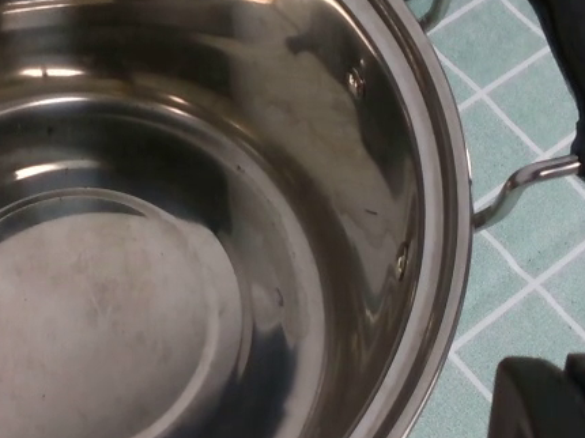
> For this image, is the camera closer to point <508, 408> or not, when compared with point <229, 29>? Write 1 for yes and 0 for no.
1
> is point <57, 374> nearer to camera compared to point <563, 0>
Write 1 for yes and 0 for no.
0
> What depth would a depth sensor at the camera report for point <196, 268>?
Roughly 13.1in.
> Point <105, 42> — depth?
Looks like 12.6in.
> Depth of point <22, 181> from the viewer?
13.3in or so.
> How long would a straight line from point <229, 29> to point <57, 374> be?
About 5.7in apart.
